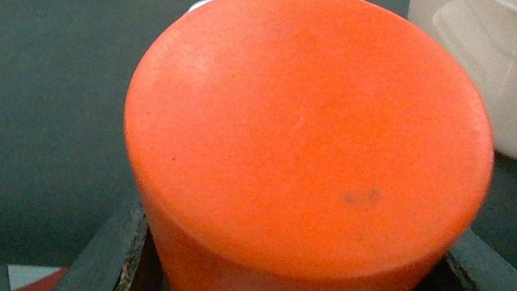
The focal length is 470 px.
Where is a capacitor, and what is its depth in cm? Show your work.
Position in the image: (307, 142)
Opposite edges: (132, 169), (493, 169)
Span in the image = 493 − 132 = 361 px
Physical span ≈ 4.7 cm
Distance = focal length × physical span ÷ span in the image = 470 × 4.7 ÷ 361 = 6.1 cm
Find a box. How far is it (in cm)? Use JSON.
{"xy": [515, 27], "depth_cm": 33.4}
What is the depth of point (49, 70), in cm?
51.7
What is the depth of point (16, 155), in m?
0.399
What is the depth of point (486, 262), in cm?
7.2
